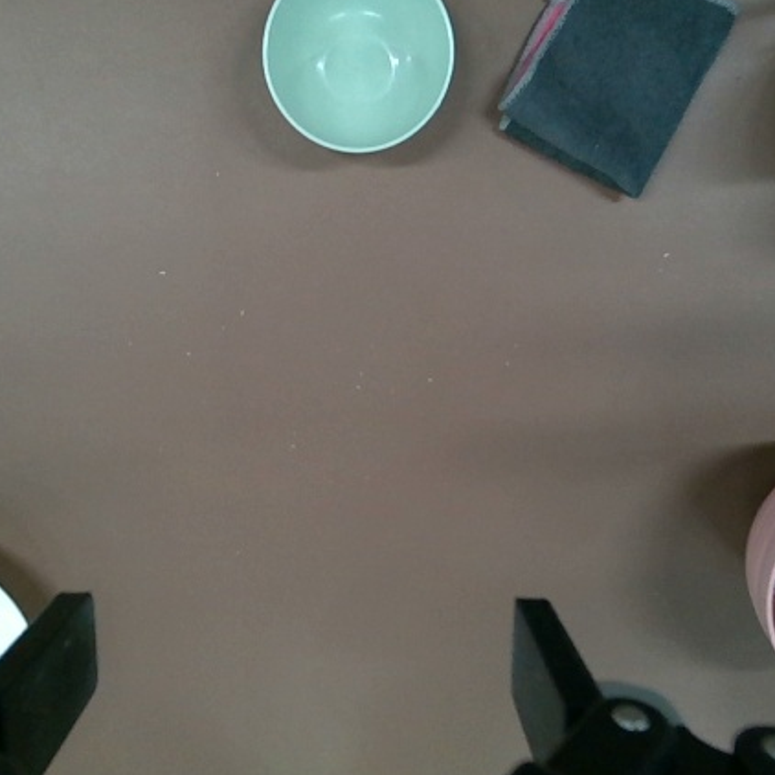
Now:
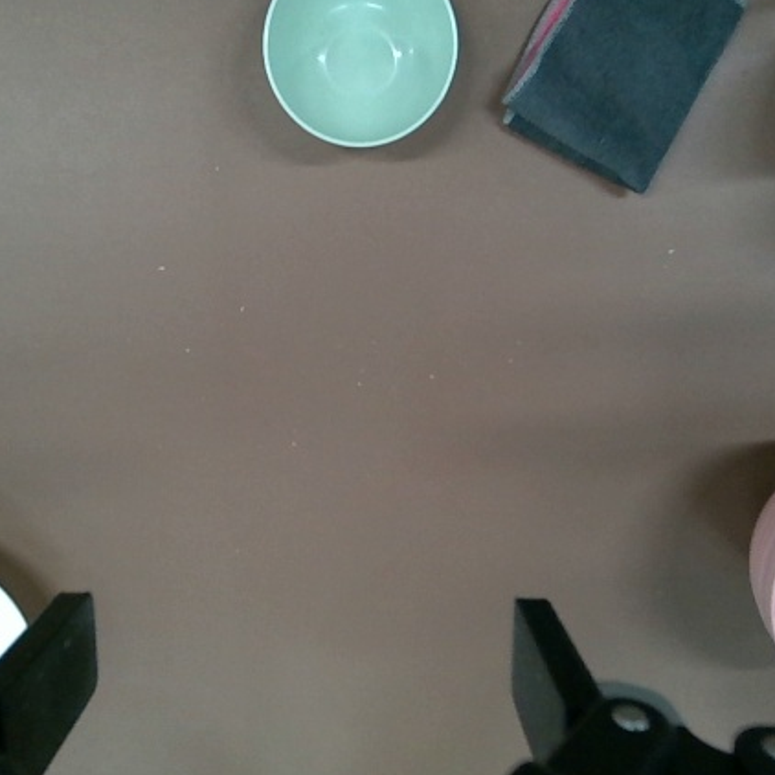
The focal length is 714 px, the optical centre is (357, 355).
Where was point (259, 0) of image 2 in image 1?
[259, 9]
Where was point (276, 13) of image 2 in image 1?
[275, 22]
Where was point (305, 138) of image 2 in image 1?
[304, 144]
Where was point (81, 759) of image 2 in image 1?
[82, 761]
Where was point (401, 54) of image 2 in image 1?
[398, 61]
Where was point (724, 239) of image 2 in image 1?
[718, 243]
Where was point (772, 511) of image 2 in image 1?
[767, 512]
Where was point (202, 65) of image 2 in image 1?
[203, 72]
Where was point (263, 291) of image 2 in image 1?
[263, 295]
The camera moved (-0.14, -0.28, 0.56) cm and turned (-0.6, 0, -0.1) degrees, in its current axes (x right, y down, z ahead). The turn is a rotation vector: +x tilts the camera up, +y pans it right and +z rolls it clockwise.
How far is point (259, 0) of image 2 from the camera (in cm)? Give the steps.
Same point in image 1: (259, 9)
Lens distortion: small
Without the rotation = (259, 9) rotated by (0.6, 0, 0.1) degrees = (259, 0)
Parallax in x = 259 - 259 = 0 px, too small to triangulate
Depth by eye ~ 48.1 cm
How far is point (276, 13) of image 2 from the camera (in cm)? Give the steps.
Same point in image 1: (275, 22)
Lens distortion: small
Without the rotation = (275, 22) rotated by (0.6, 0, 0.1) degrees = (275, 13)
Parallax in x = 275 - 276 = -1 px, too small to triangulate
Depth by eye ~ 43.6 cm
